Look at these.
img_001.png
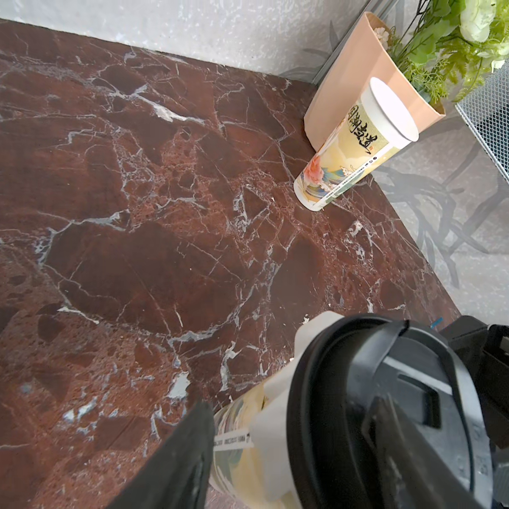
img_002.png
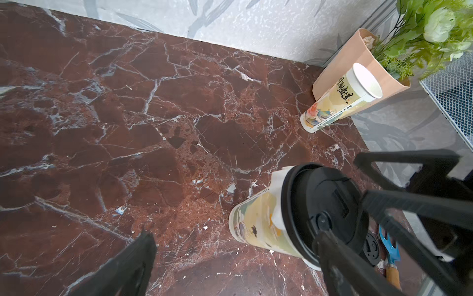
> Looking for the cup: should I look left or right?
Right.
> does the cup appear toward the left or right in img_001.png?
Right.
